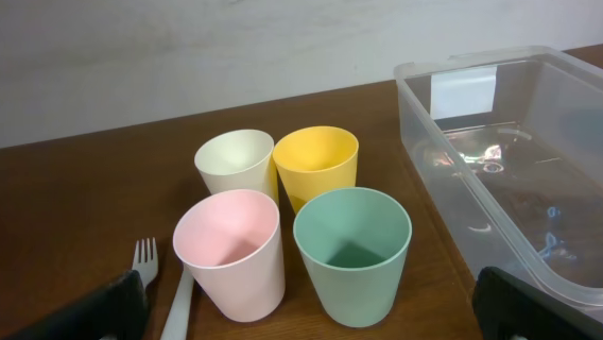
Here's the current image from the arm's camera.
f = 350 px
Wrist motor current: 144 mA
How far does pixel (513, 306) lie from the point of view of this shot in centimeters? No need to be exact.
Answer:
Pixel (513, 306) sits about 8 centimetres away.
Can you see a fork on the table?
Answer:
Yes, there is a fork lying on the table.
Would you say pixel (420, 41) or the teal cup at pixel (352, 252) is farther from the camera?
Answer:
Pixel (420, 41) lies farther out.
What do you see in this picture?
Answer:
A group of differently coloured cups stands on a dark brown table beside a clear plastic bin, with a fork and another light-coloured utensil lying nearby and a pale wall behind.
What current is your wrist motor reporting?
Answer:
My wrist motor is reporting 144 mA.
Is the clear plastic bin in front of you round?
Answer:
No, the clear plastic bin is rectangular.
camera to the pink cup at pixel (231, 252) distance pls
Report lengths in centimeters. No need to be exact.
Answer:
Looks like 30 centimetres.
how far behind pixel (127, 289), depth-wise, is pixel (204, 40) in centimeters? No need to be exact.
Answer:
Pixel (204, 40) sits 46 centimetres further back.
